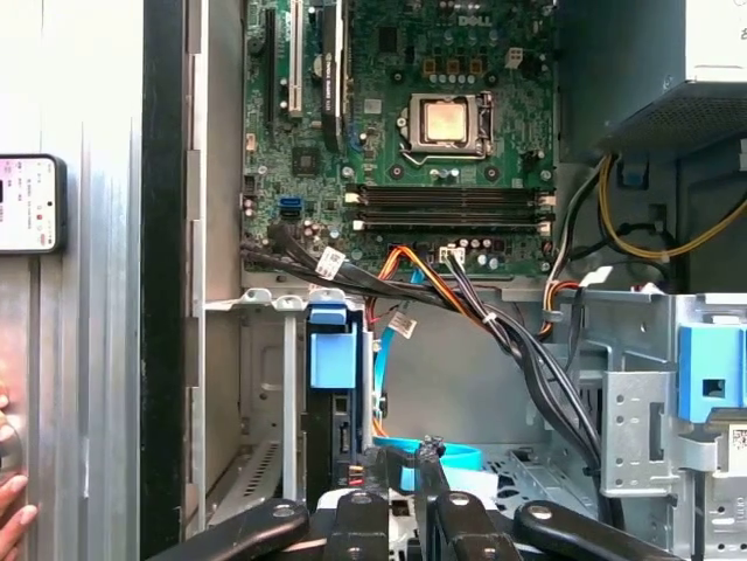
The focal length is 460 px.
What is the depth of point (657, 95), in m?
0.247
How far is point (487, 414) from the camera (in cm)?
38.4
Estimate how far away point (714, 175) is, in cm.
33.5
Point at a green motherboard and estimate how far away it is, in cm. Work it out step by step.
Pixel: (398, 123)
Endpoints: (245, 139), (553, 139)
Apparent span = 553 - 245 = 308 px
Real span ≈ 24.2 cm
Depth = focal length · real span / apparent span = 460 · 24.2 / 308 = 36.1 cm
